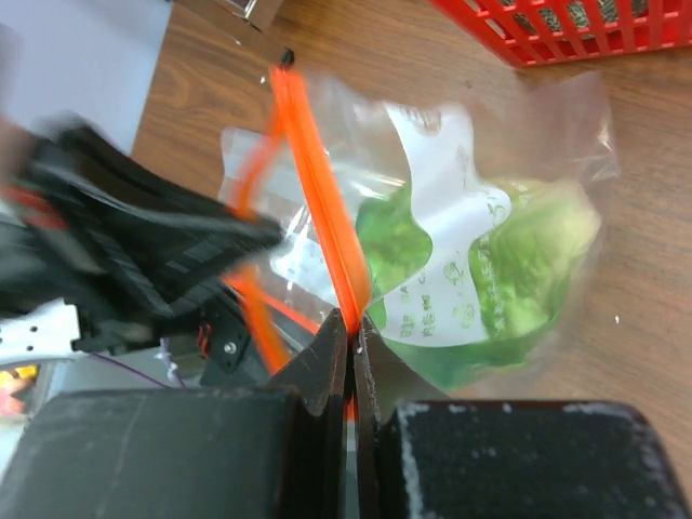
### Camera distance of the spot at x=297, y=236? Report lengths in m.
0.47 metres

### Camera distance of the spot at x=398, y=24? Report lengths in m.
0.40 metres

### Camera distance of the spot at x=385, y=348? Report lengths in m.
0.10 metres

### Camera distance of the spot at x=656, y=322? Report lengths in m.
0.30 metres

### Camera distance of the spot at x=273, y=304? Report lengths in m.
0.49 metres

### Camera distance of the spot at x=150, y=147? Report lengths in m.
0.62 metres

